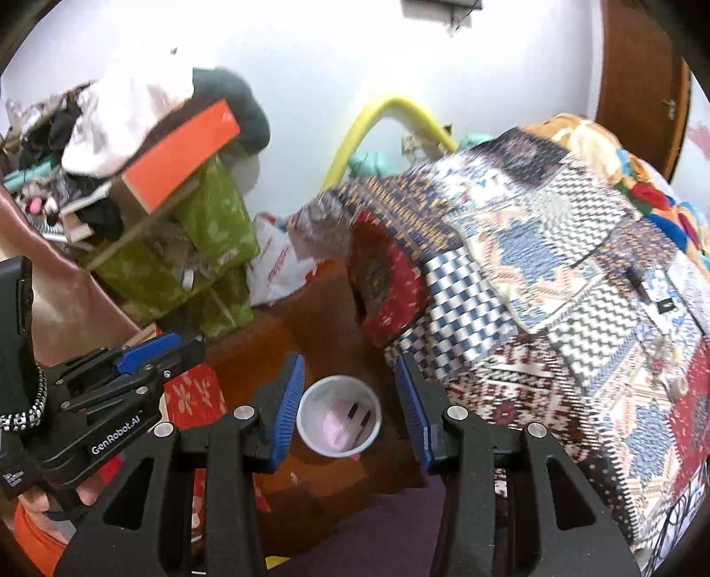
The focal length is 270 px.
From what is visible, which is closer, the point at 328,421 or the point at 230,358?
the point at 328,421

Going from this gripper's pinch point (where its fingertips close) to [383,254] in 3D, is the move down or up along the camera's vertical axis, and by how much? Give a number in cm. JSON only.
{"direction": "up", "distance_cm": 9.8}

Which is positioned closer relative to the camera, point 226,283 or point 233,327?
point 226,283

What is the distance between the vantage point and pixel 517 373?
11.67 inches

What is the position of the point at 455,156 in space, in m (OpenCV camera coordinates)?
(0.264, -0.332, 0.569)

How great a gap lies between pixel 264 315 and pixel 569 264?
36.89 inches

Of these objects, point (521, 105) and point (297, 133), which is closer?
point (297, 133)

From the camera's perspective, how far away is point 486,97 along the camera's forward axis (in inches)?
42.25

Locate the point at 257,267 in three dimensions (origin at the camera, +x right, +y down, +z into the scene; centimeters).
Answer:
(-31.4, -9.0, 92.9)

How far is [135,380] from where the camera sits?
4.27 inches

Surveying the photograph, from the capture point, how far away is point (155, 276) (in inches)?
22.06

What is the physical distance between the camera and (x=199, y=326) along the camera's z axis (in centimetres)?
85.6

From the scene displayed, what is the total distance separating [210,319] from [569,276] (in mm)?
986

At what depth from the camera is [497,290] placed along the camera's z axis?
0.347 m

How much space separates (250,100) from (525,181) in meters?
0.754

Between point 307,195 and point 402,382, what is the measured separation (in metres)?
1.151

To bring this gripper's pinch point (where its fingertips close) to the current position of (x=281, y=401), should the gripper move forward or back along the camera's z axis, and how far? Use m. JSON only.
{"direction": "back", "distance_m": 0.043}

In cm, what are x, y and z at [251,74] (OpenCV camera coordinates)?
(-32.7, -75.0, 67.2)

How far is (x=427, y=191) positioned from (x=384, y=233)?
143mm

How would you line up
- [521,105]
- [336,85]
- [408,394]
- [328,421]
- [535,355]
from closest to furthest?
1. [408,394]
2. [535,355]
3. [328,421]
4. [336,85]
5. [521,105]

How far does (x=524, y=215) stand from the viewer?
40.0 cm

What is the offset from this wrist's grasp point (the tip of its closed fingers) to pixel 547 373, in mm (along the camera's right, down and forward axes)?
(251, 63, 136)

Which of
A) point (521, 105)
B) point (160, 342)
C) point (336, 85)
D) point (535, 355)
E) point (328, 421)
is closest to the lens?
point (160, 342)

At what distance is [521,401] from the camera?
0.283m

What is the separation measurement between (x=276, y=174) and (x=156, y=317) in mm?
705

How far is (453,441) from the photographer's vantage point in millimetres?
68

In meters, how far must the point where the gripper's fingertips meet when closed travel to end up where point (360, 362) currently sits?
0.715
